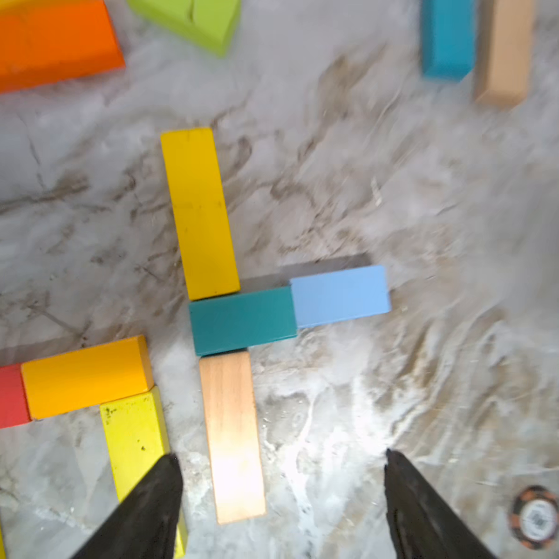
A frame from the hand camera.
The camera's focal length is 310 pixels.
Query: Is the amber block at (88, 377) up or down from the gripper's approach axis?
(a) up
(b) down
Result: (b)
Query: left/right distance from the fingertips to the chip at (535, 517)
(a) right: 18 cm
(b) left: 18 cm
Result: (a)
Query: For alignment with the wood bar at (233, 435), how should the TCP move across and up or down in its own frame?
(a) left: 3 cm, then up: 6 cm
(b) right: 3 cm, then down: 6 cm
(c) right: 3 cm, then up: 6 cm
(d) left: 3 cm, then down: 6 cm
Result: (d)
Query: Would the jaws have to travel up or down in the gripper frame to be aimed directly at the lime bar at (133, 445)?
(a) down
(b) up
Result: (a)
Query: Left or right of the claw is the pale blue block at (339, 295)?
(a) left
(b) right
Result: (b)
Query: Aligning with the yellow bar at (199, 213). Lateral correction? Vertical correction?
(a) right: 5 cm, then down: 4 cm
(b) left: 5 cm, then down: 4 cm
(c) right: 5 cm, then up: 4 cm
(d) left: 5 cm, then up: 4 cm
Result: (d)
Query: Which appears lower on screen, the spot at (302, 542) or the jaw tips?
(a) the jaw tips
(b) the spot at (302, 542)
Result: (b)
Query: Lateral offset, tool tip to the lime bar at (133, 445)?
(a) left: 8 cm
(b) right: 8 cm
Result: (a)
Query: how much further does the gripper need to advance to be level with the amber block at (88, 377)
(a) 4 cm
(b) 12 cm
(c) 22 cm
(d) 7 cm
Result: (d)
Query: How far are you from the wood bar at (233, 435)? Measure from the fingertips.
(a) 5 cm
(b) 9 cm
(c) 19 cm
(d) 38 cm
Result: (b)
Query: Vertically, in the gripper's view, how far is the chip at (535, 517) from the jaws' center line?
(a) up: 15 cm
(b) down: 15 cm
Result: (b)
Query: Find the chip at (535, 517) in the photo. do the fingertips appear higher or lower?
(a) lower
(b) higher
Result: (b)
